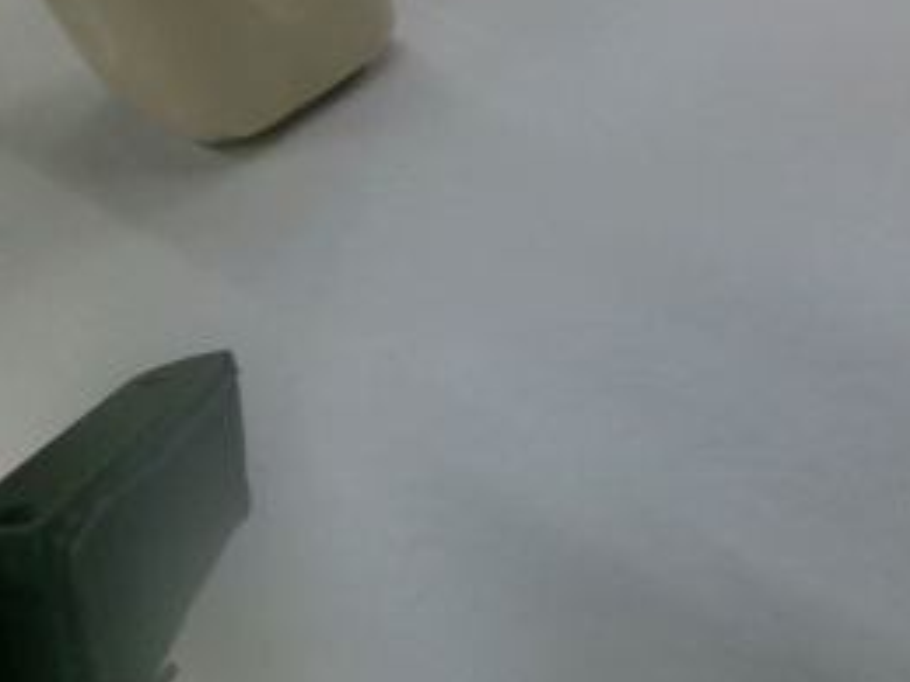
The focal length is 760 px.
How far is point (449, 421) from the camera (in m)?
0.15
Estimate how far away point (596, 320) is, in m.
0.17
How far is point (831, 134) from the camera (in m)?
0.20
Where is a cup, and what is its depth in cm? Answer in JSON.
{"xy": [229, 1], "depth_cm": 18.8}
